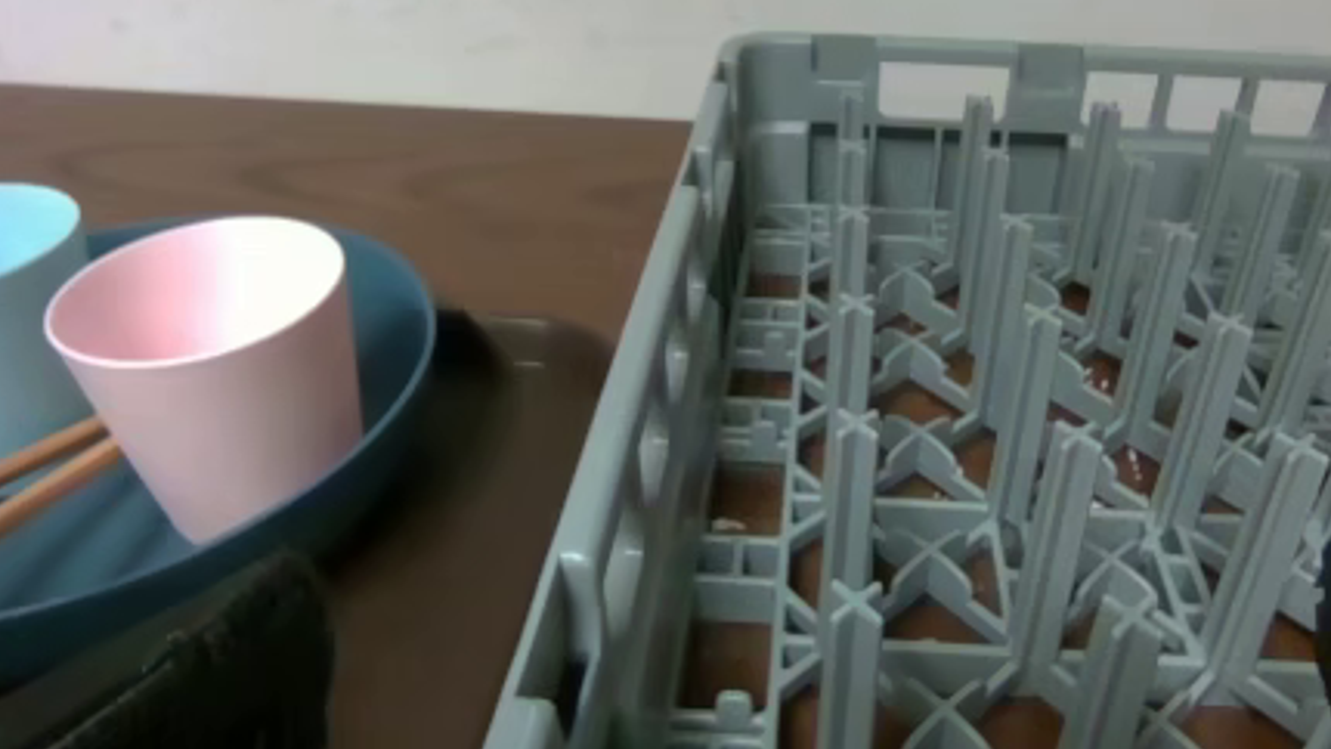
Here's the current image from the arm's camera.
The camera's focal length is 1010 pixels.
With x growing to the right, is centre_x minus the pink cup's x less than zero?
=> no
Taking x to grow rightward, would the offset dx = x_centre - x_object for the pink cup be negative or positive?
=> positive
